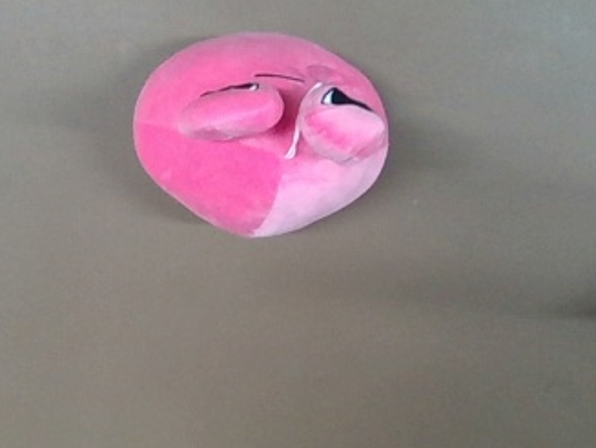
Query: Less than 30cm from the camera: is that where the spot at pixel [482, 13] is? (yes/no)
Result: no
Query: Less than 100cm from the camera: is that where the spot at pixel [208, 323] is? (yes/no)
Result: yes
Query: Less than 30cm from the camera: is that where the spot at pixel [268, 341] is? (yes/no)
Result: no
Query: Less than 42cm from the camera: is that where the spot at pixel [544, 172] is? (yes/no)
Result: no
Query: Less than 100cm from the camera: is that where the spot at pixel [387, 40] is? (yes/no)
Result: yes
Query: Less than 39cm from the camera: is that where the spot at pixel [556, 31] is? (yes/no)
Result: no
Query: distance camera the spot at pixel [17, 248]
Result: 59cm
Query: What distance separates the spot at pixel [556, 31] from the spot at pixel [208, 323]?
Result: 37cm
